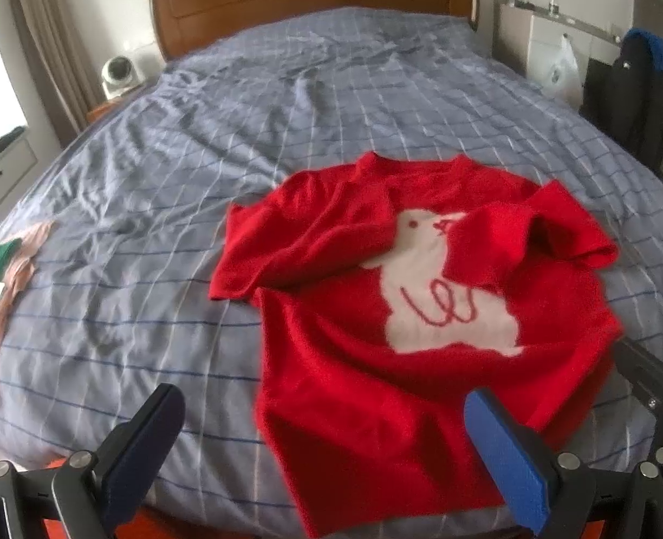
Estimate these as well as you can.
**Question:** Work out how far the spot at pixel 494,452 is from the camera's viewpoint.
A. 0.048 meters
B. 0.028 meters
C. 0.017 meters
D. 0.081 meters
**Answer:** D

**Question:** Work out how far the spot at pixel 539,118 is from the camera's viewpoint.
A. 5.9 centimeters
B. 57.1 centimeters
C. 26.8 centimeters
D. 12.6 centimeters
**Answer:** B

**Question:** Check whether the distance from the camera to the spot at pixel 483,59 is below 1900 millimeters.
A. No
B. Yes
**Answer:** B

